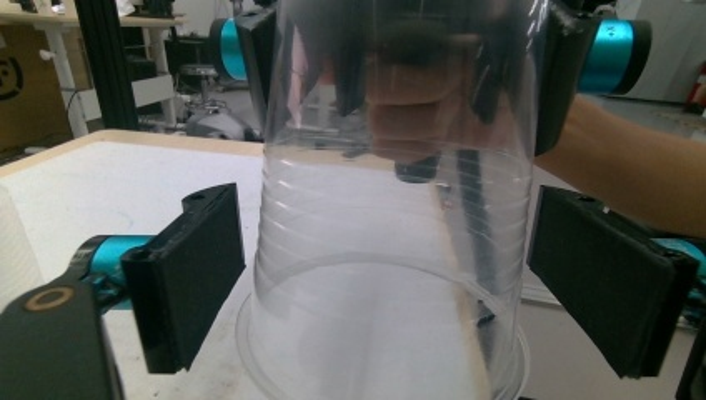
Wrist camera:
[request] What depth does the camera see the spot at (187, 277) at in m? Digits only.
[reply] 0.07
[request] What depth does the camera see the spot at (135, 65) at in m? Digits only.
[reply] 2.39
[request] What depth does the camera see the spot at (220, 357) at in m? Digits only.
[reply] 0.23
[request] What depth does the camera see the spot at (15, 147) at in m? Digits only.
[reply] 2.01
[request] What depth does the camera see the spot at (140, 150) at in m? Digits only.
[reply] 0.54
